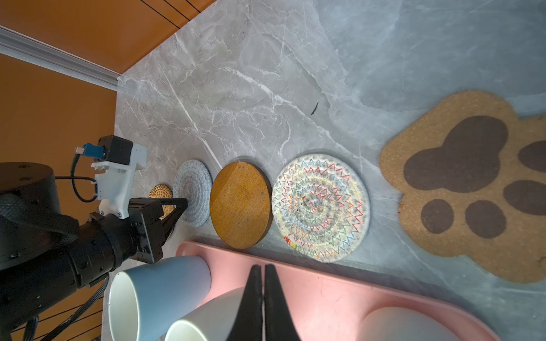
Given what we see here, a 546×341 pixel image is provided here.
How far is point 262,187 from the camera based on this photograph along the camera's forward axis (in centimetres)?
24.0

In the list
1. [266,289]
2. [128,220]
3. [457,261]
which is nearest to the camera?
[266,289]

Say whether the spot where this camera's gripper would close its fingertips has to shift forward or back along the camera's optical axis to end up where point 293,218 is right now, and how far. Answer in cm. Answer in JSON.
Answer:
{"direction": "forward", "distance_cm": 12.3}

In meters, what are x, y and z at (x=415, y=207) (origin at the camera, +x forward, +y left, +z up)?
(0.158, -0.123, -0.032)

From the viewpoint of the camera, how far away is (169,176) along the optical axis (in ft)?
1.245

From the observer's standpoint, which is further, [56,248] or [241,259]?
[241,259]

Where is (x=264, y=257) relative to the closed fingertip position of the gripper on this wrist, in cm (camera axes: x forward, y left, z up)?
(14.7, 0.1, -5.9)

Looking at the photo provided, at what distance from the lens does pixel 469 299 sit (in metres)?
0.142

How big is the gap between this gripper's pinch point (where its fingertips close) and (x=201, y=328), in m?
0.099

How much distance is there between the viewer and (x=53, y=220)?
0.157 m

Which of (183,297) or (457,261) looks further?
(183,297)

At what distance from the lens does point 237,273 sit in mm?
259

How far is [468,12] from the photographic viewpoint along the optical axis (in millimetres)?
154

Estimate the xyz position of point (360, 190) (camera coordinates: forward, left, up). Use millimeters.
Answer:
(181, -89, -23)

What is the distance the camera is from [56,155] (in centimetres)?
50.9

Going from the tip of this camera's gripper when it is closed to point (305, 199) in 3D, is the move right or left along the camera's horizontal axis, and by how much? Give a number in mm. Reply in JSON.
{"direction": "right", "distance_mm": 44}

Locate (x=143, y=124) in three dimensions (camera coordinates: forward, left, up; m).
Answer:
(0.459, 0.294, 0.092)

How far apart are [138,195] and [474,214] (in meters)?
0.544

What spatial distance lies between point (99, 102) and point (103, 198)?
0.537 m

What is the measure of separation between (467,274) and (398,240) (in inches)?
1.75

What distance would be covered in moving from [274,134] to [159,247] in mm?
195

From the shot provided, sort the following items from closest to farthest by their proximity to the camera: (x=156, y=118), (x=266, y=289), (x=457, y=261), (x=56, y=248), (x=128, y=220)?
(x=266, y=289) → (x=457, y=261) → (x=56, y=248) → (x=128, y=220) → (x=156, y=118)

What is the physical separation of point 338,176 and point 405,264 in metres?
0.088

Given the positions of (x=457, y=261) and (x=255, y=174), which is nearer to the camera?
(x=457, y=261)

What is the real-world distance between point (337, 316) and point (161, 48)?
0.556 meters

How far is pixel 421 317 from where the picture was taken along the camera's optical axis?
5.62 inches

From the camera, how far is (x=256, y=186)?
0.803ft
